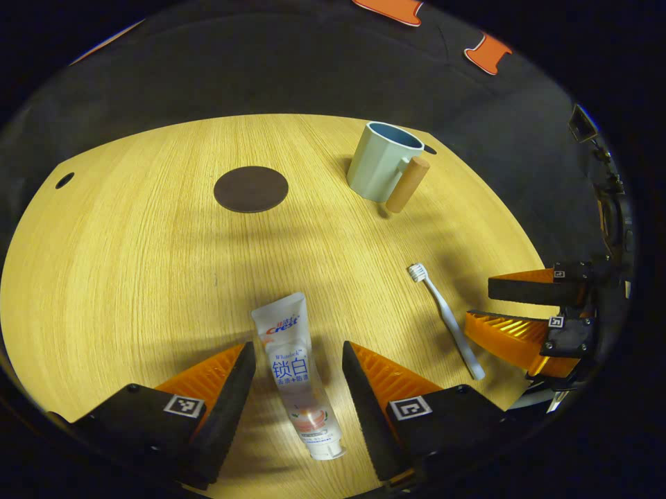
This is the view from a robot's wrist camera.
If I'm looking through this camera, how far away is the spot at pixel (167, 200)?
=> 21.2 centimetres
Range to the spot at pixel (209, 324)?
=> 15.8 centimetres
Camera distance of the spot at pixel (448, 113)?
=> 45.1 centimetres
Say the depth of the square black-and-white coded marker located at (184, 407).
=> 5.2 centimetres
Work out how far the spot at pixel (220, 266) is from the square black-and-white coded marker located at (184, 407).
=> 15.7 centimetres
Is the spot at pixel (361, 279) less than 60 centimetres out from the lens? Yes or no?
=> yes
